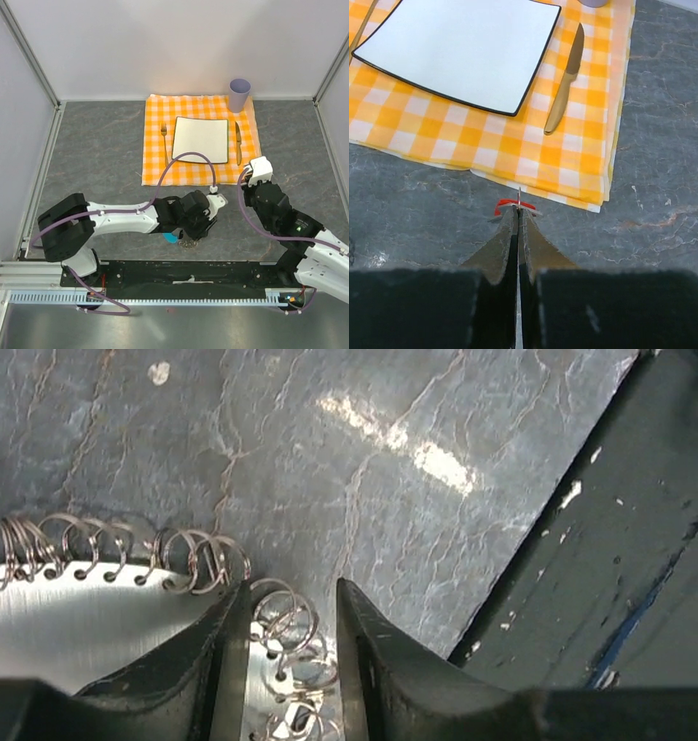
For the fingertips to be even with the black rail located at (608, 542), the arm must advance 45 millimetres.
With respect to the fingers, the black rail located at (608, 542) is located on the right.
